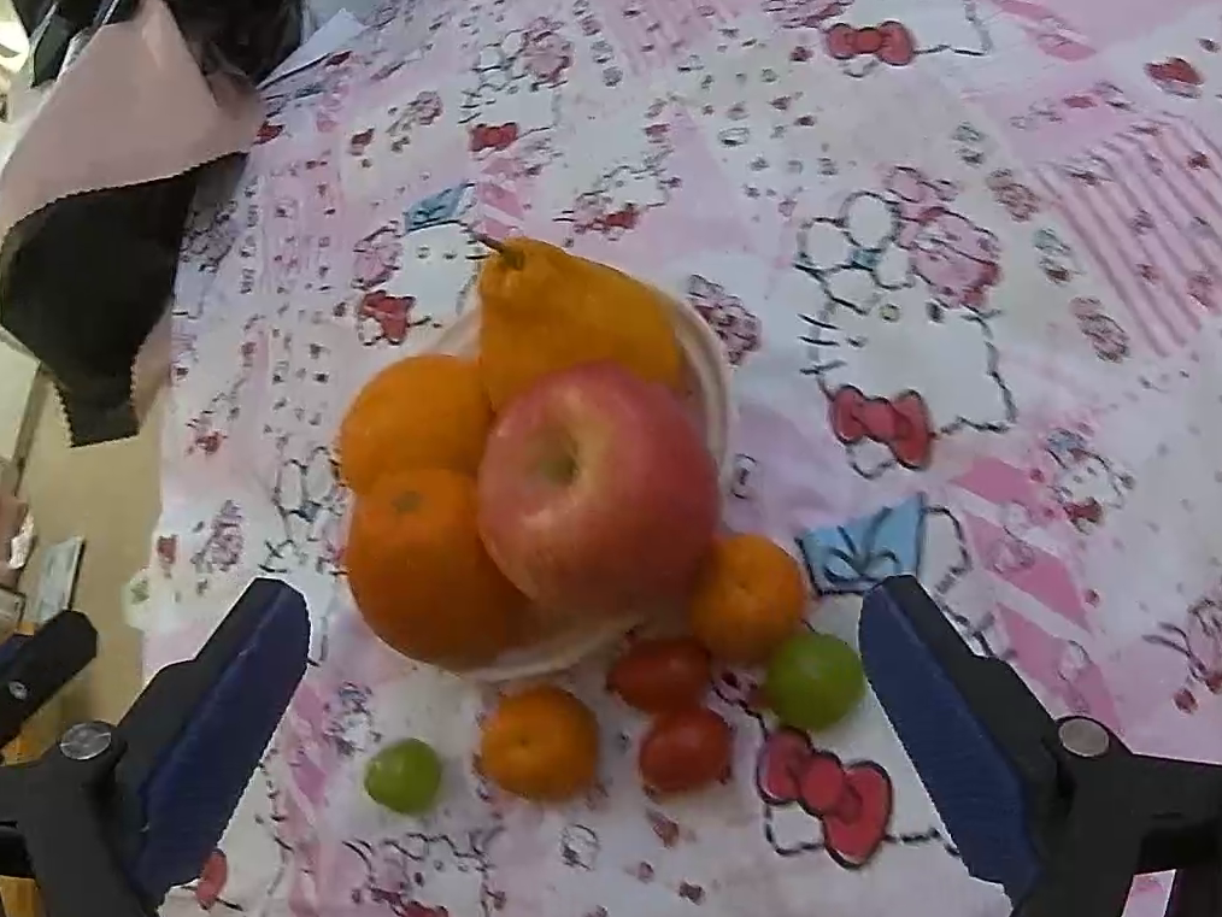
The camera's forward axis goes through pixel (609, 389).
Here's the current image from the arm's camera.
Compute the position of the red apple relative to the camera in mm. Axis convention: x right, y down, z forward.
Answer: (4, 28, 218)
